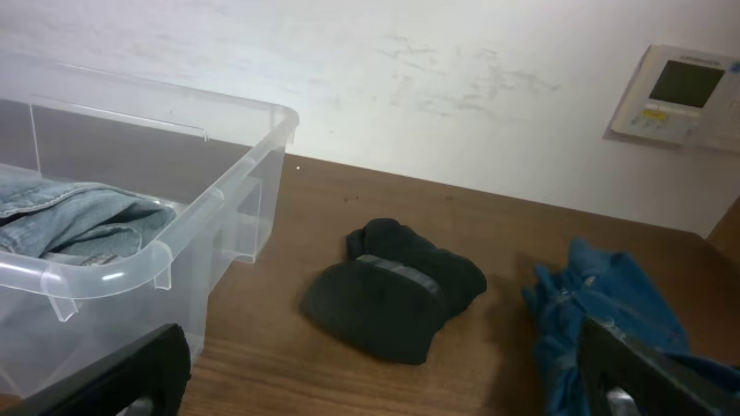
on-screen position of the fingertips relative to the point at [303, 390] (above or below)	above
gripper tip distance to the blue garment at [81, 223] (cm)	35.1
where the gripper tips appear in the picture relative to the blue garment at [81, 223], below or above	below
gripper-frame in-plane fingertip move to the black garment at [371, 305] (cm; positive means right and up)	0.3, -12.4
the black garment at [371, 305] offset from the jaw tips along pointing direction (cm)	16.6
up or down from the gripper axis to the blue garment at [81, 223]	down
